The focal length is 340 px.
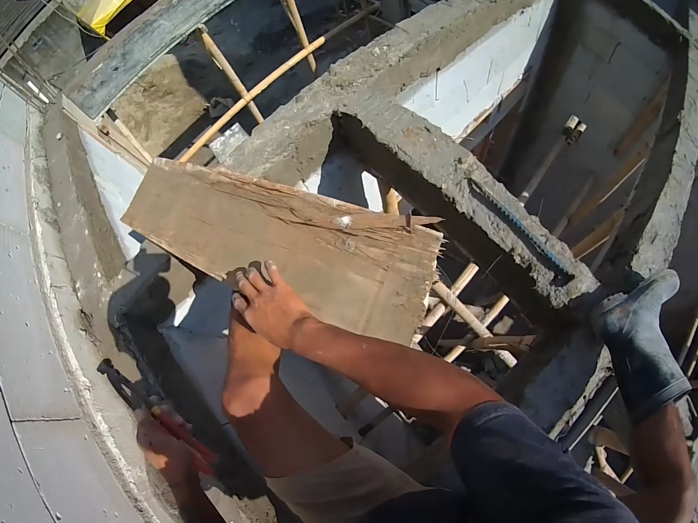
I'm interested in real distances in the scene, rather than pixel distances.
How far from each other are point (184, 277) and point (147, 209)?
0.21 metres

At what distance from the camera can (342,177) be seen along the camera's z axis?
1.04m

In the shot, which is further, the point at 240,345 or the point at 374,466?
the point at 240,345

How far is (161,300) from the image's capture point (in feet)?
2.59

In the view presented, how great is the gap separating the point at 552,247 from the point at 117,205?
147.7cm

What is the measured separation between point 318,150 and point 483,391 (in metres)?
0.71

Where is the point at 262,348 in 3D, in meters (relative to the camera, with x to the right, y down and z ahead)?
(-0.141, 0.143, 0.527)

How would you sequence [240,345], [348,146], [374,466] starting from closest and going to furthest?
[374,466], [240,345], [348,146]

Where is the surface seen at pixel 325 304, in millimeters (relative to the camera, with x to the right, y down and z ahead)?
(-34, 63, 495)

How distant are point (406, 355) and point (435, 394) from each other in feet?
0.19

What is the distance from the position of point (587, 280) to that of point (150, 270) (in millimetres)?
967

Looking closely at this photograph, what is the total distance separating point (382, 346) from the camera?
363mm

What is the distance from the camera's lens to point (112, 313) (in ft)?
2.28

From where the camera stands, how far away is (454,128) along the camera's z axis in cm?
135.9

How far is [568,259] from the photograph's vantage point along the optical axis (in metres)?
0.57

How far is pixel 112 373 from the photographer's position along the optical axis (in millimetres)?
365

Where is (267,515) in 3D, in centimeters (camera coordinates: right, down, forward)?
(-16.9, 57.8, 58.1)

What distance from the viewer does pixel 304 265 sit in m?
0.51

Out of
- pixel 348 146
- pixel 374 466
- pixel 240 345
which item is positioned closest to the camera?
pixel 374 466

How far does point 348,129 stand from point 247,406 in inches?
26.78

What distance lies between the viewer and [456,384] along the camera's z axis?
296 mm

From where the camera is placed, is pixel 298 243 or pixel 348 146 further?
pixel 348 146

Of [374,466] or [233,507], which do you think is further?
[233,507]
